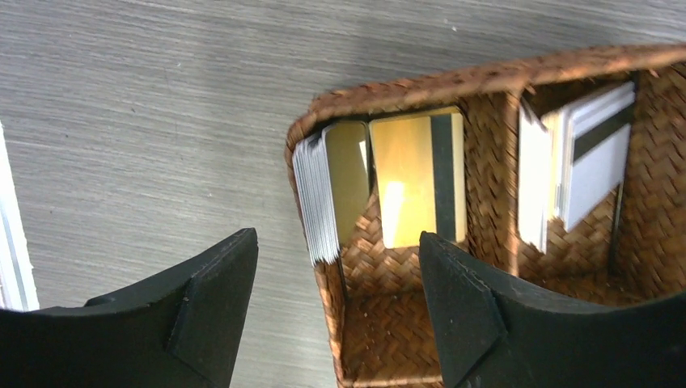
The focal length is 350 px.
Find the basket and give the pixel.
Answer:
(388, 85)

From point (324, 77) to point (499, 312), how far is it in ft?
0.562

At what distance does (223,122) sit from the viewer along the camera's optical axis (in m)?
0.223

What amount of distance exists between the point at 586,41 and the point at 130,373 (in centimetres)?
25.0

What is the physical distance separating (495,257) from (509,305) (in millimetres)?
125

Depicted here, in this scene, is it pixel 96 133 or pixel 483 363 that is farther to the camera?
pixel 96 133

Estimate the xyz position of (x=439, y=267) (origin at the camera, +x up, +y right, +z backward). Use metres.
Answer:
(-0.025, 0.033, -0.118)

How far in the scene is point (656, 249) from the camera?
19.7 cm

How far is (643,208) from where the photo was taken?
0.203 metres

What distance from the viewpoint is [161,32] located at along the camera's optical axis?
0.206 metres

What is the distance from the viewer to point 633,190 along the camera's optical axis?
0.682 feet

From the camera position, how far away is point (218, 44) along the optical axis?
207 mm

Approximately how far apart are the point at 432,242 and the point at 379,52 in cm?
12.5

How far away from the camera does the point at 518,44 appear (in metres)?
0.198

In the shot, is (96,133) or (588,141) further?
(96,133)

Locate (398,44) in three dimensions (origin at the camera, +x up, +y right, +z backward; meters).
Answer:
(0.087, 0.032, -0.201)

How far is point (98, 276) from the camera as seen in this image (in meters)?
0.274

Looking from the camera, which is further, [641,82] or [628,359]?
[641,82]
